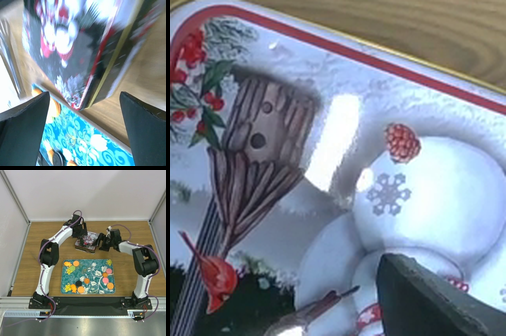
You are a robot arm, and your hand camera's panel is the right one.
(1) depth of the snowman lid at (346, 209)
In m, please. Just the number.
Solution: 0.147
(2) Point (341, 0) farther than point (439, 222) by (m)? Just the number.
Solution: 0.047
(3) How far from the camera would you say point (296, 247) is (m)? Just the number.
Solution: 0.143
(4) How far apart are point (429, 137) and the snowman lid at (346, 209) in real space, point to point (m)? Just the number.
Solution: 0.026
